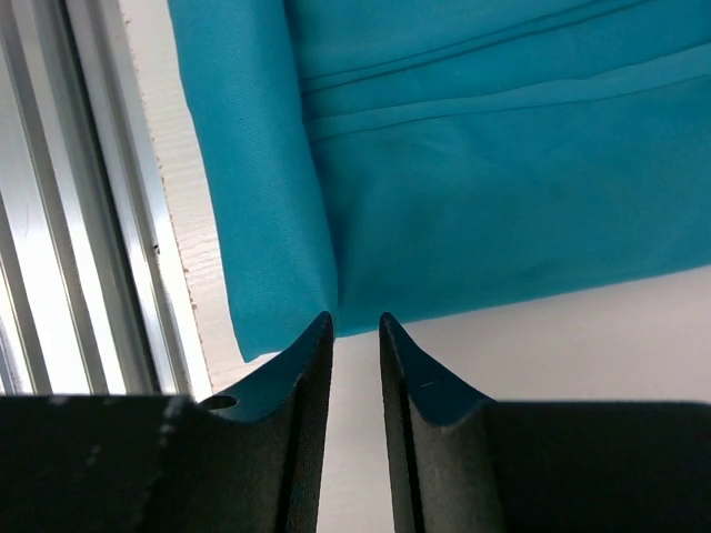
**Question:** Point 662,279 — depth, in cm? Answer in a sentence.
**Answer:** The z-distance from the camera to point 662,279 is 20.2 centimeters.

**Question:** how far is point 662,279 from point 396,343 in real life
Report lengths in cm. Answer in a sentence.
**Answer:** The distance separating point 396,343 and point 662,279 is roughly 16.2 centimeters.

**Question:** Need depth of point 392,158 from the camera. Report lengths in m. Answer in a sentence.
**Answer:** The camera is separated from point 392,158 by 0.199 meters.

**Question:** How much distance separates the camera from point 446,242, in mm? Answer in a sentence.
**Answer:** From the viewpoint of this photo, point 446,242 is 200 millimeters away.

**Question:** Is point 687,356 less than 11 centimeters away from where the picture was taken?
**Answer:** no

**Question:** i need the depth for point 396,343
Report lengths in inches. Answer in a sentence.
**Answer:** Point 396,343 appears at a camera distance of 4.4 inches.

